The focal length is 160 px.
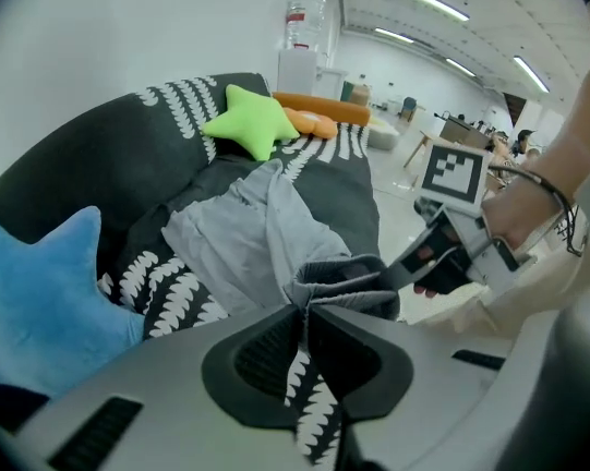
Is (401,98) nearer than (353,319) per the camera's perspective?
No

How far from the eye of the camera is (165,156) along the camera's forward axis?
1.103ft

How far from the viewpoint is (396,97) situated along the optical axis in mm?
3566

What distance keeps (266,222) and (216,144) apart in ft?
1.304

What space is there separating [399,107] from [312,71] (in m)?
5.013

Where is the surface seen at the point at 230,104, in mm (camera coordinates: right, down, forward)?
(-230, -455, 460)

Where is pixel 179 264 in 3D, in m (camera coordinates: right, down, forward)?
(-0.216, 0.057, 0.276)

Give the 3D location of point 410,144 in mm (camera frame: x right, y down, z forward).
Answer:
(1856, -1446, 2091)

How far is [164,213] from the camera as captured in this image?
1.116 ft

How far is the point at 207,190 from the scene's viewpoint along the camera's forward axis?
0.420m

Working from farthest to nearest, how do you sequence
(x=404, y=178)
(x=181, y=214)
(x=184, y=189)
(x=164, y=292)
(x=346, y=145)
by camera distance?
1. (x=404, y=178)
2. (x=346, y=145)
3. (x=184, y=189)
4. (x=181, y=214)
5. (x=164, y=292)

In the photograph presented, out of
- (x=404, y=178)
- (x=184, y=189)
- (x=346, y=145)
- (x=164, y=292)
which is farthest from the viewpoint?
(x=404, y=178)

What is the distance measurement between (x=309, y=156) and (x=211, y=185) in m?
0.328

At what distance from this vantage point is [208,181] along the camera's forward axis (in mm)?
438

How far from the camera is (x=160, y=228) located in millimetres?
317

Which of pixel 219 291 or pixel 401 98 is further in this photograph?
pixel 401 98

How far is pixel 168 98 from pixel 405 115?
589.5 centimetres

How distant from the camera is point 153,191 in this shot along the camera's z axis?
32.7 centimetres

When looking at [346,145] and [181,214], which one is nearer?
[181,214]

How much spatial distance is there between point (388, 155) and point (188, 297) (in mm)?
2149

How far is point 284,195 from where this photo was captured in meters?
0.395

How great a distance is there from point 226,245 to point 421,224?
1221 millimetres

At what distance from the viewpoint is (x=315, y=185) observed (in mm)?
448
